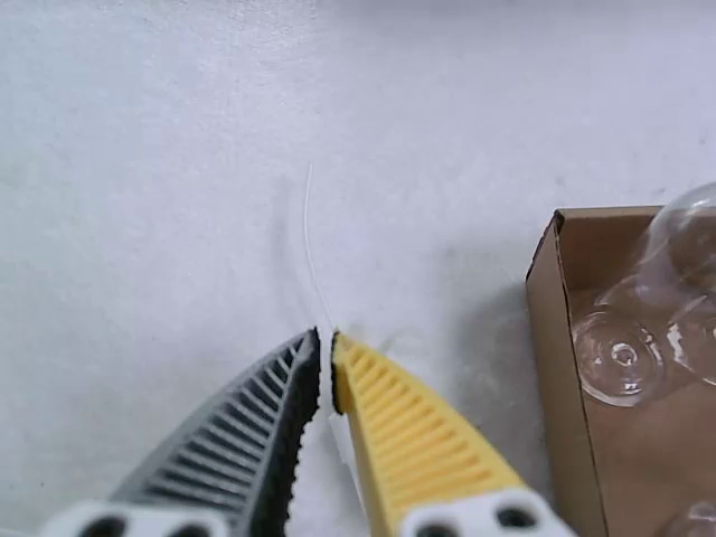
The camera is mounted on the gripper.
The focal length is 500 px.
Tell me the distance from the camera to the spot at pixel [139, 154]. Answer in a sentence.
From the lens, the spot at pixel [139, 154] is about 247 mm away.
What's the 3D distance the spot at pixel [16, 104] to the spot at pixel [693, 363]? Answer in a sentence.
The 3D distance between the spot at pixel [16, 104] and the spot at pixel [693, 363] comes to 337 mm.
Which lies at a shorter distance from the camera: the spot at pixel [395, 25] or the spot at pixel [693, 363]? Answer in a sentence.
Between the spot at pixel [395, 25] and the spot at pixel [693, 363], the one more in the foreground is the spot at pixel [693, 363].
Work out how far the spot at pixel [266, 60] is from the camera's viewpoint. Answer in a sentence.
The spot at pixel [266, 60] appears at a camera distance of 275 mm.
